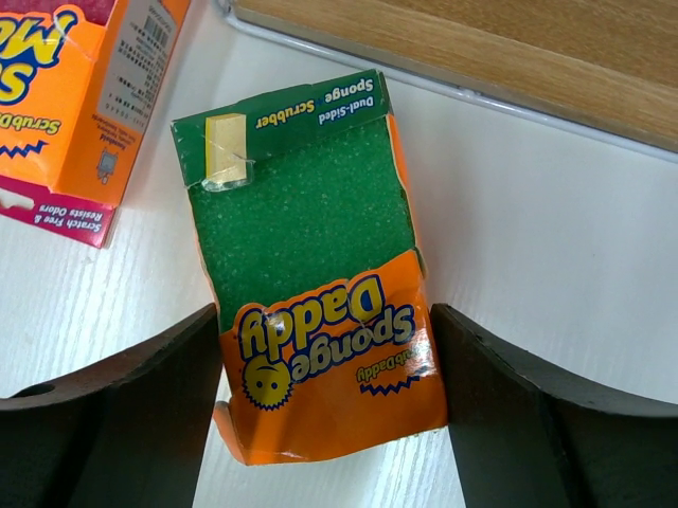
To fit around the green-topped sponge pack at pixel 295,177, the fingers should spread 6.5 cm.
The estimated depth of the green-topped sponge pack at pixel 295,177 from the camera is 13.2 cm.
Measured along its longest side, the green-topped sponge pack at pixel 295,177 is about 11.6 cm.
